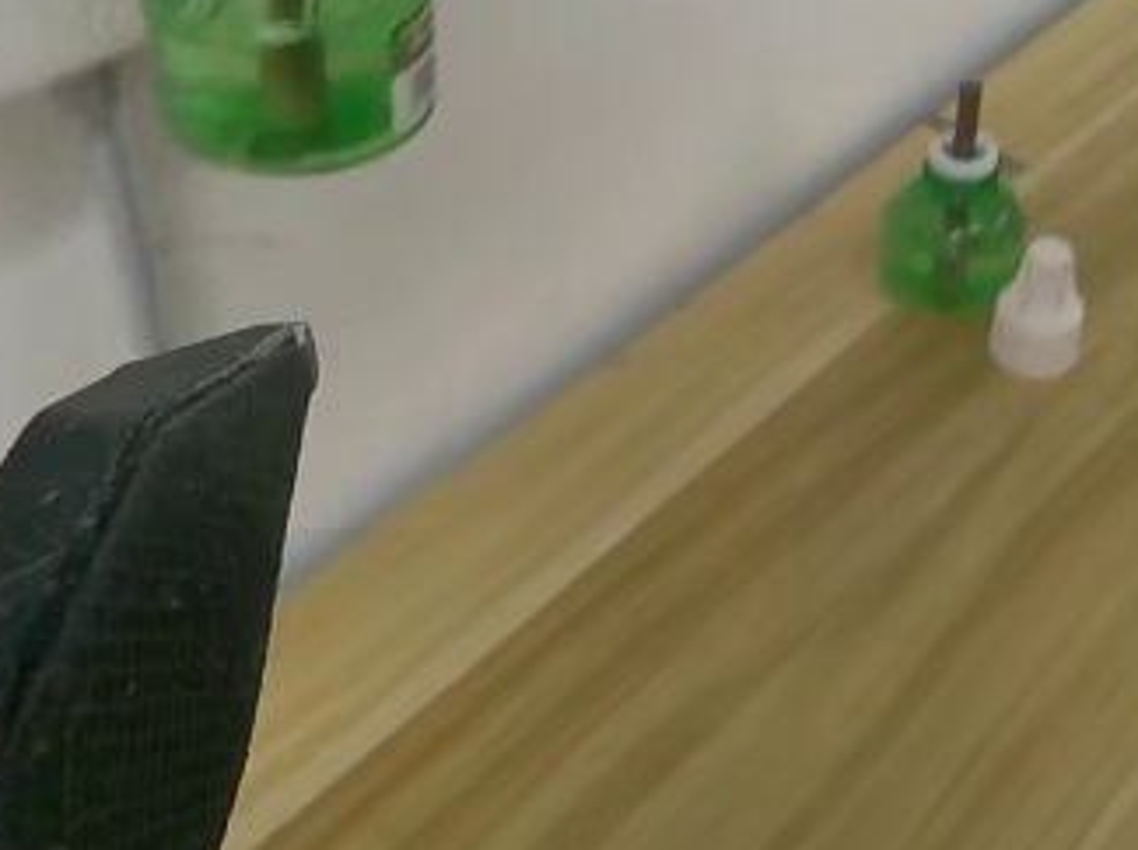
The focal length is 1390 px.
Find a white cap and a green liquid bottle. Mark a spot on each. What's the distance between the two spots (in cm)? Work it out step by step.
White cap: pixel (1038, 316), depth ≈ 42.7 cm
Green liquid bottle: pixel (950, 239), depth ≈ 43.6 cm
Difference across the image ≈ 3.5 cm
Depth difference = 43.6 − 42.7 = 0.9 cm
Straight-line distance = √(difference across the image² + depth difference²) = √(3.5² + 0.9²) = 3.6 cm
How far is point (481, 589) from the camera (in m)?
0.390
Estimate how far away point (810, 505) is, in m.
0.407
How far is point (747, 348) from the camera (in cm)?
46.0
